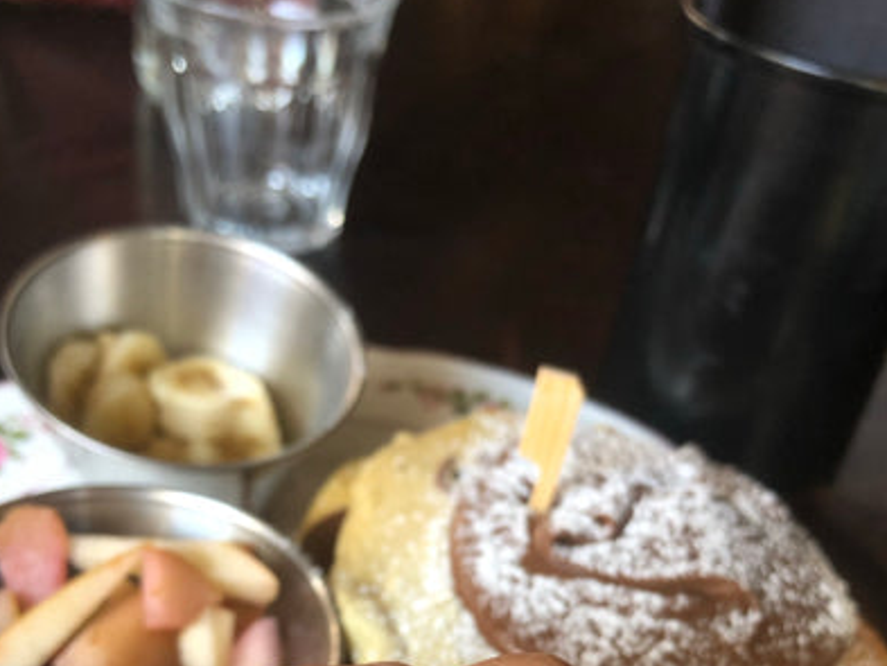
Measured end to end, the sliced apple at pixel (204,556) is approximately 4.3 centimeters.
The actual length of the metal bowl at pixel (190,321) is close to 8.8 centimeters.
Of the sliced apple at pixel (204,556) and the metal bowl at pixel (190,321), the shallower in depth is the sliced apple.
